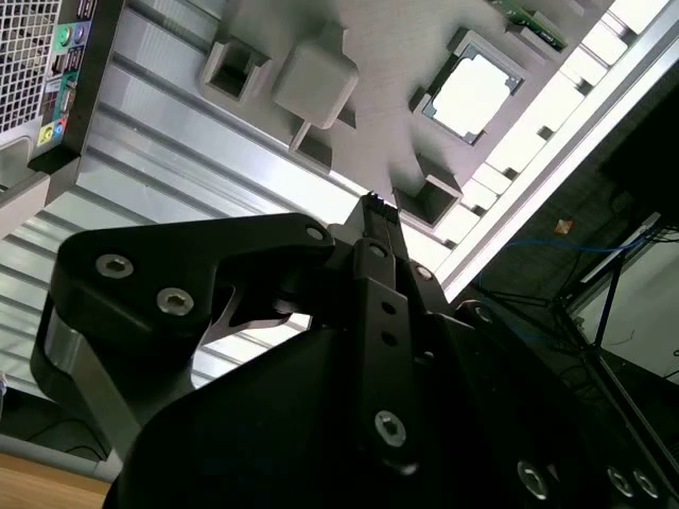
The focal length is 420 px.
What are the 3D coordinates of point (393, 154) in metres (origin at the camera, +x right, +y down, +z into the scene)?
(0.043, -0.076, 0.329)

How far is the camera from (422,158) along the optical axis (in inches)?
12.77

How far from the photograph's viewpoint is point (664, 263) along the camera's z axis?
1.192 metres

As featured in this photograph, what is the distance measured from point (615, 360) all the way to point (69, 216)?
170.1 cm

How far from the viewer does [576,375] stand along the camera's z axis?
1605mm

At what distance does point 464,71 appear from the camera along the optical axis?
28.2cm

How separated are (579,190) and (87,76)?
4.196ft

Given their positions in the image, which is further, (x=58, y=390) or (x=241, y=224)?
(x=241, y=224)

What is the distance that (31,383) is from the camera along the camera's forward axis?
18.93 inches

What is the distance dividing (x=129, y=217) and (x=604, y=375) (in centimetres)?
120.5

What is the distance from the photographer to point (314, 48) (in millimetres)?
163

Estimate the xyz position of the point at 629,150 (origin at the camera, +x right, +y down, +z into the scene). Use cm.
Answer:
(78.3, -27.3, 111.4)

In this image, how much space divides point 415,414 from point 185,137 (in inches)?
12.30

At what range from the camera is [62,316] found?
7.6 cm

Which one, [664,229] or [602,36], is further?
[664,229]

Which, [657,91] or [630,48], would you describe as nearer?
[630,48]

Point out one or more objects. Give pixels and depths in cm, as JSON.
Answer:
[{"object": "cpu", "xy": [474, 94], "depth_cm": 29.0}]

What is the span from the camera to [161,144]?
1.088 ft
